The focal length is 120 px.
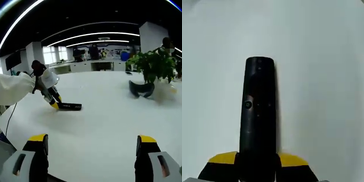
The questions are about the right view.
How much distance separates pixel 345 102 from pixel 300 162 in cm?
11.4

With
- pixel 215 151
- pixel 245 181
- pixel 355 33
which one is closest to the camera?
pixel 245 181

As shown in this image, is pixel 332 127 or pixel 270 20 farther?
pixel 270 20

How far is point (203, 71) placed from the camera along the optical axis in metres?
0.170

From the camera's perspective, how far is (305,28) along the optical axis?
0.196 meters

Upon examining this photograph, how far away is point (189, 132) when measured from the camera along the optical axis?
5.56 inches

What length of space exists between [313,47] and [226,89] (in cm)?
14.9

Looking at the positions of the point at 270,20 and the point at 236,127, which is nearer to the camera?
the point at 236,127

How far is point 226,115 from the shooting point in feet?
0.495

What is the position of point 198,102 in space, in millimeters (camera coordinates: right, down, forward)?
(-109, 18, 155)

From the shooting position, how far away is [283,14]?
20.8 centimetres

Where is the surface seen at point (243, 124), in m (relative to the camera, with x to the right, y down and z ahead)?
(-0.030, 0.034, 0.120)

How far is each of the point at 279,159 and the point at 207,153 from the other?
0.349 ft

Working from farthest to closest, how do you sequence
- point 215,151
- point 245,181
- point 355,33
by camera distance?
point 355,33
point 215,151
point 245,181

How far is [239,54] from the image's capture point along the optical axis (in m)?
0.179

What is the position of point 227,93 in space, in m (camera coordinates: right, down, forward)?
(-0.062, 0.004, 0.159)

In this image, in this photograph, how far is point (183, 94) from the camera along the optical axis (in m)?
0.158

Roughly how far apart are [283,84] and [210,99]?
10.5 centimetres

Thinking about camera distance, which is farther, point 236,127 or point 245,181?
point 236,127

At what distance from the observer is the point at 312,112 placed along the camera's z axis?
152 mm

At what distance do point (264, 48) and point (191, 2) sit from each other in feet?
1.101

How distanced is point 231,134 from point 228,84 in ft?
0.227

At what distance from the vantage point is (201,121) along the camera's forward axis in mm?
147
